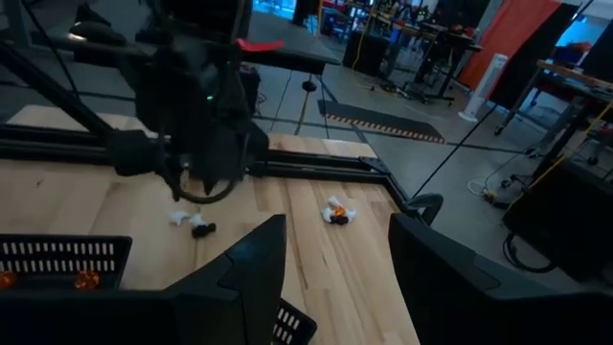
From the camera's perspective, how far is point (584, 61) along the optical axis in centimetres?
295.9

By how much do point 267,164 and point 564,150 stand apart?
3382 mm

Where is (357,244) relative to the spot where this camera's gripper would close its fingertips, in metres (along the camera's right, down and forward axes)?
(0.071, 0.101, 0.415)

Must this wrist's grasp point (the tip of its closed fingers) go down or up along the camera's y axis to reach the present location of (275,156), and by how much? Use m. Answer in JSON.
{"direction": "up", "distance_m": 0.053}

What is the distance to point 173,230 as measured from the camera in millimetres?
455

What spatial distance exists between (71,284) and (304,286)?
27.5 cm

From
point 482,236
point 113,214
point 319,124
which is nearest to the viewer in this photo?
point 113,214

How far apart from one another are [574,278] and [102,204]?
92.29 inches

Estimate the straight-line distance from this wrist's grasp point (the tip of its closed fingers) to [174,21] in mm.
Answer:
281

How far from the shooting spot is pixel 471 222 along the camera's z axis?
2155mm

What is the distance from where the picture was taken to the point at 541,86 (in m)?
3.482

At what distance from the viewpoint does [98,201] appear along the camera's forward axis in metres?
0.461

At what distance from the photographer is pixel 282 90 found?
334.2cm

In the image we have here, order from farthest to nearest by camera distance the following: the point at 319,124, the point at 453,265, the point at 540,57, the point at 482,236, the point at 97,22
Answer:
the point at 540,57
the point at 319,124
the point at 482,236
the point at 97,22
the point at 453,265

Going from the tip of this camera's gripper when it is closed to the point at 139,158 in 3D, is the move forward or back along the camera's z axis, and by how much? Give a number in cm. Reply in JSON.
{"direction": "forward", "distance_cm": 23.6}

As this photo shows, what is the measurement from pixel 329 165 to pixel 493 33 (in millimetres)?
4114

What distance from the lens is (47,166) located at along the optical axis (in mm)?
490

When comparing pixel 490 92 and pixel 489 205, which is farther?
pixel 490 92

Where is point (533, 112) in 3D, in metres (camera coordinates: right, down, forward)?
(2.692, -0.727, 3.701)

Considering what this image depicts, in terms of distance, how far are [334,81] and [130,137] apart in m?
3.940

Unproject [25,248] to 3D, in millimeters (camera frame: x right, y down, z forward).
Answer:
(-300, 79, 326)

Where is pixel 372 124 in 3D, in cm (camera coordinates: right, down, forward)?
(63.5, -49.6, 315.2)

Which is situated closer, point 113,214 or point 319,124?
point 113,214

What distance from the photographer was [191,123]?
0.942 feet

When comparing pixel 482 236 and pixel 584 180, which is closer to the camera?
pixel 584 180

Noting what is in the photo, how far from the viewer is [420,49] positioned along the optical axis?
458.2cm

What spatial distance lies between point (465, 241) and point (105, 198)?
1.998m
